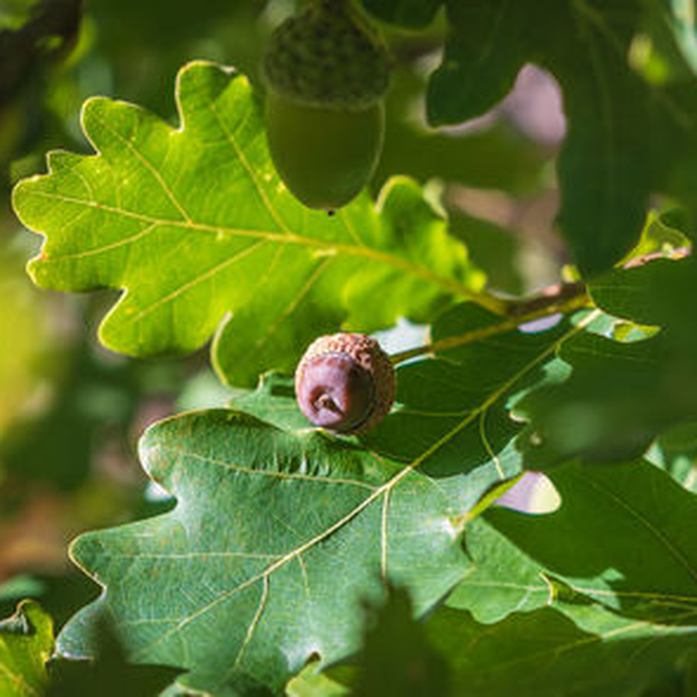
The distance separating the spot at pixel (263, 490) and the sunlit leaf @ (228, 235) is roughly 4.6 centimetres.
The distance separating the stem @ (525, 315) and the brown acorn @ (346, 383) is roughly 4.5 centimetres.
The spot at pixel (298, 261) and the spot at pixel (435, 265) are 2.6 centimetres apart.
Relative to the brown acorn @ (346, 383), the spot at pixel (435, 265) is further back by 4.7 centimetres.
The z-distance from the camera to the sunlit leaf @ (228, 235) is 25.9 centimetres.
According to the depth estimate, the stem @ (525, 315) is 26.7 centimetres from the camera.
